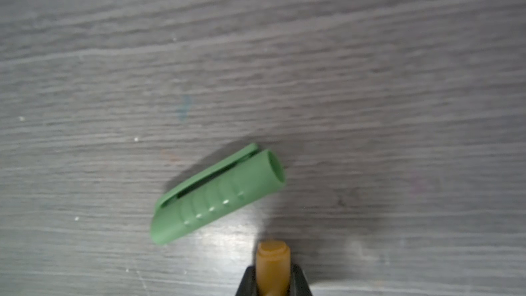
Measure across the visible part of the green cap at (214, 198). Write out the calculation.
Physical size: about 1.7 cm
Edges: (202, 171), (223, 216)
Size in pixels = sqrt((223 - 202)^2 + (216 - 171)^2) = 50 px
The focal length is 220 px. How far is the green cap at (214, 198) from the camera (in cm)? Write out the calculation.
Depth = focal length * physical size / size in pixels = 220 * 1.7 / 50 = 7.5 cm
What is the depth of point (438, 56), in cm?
6.6
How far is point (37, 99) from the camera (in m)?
0.092
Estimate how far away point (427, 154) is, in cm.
7.4
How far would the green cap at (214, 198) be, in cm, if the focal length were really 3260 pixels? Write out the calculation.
Depth = focal length * physical size / size in pixels = 3260 * 1.7 / 50 = 110.8 cm
